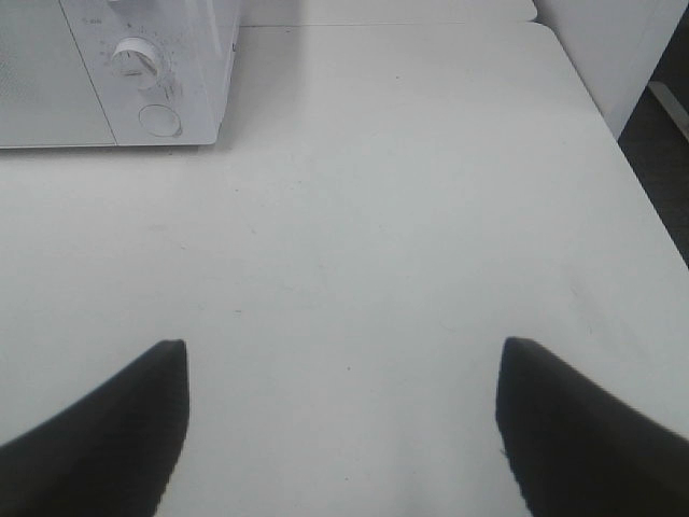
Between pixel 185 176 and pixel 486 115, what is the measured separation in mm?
317

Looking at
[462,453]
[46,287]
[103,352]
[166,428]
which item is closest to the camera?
[166,428]

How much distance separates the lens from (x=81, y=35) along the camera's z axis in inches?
16.71

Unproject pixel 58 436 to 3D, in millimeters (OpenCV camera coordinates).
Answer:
(-41, 29, 78)

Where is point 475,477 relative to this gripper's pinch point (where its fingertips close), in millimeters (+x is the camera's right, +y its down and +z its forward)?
(82, 119, 220)

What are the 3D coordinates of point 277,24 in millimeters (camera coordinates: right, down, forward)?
(-85, -272, 688)

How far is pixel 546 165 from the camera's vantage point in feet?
1.733

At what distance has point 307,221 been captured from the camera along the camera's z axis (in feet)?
1.561

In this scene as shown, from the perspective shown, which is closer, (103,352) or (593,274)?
(103,352)

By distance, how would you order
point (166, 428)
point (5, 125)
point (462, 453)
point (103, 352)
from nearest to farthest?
point (166, 428) → point (462, 453) → point (103, 352) → point (5, 125)

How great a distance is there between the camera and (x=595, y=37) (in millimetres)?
595

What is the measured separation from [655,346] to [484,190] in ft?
0.621

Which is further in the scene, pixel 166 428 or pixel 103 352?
pixel 103 352

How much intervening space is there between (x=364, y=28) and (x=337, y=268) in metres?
0.381

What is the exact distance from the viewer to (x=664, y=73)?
75.71 inches

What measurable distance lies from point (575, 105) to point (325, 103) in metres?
0.272

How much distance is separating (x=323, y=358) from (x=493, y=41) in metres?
0.477

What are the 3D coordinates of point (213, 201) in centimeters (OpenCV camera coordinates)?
(-11.9, -3.3, 49.0)

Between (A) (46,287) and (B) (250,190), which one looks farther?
(B) (250,190)

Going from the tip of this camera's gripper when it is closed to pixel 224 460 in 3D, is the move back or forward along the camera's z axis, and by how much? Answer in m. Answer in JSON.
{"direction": "forward", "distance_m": 0.226}

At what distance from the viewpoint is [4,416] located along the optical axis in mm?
365

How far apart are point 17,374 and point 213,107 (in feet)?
0.882

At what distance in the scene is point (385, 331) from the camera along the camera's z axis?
1.332 ft

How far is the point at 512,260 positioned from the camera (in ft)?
1.481

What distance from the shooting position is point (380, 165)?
20.62 inches

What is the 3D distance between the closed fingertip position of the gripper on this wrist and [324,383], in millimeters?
268

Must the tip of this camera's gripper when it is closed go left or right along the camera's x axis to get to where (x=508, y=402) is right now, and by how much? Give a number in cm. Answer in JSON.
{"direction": "right", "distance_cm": 3.5}
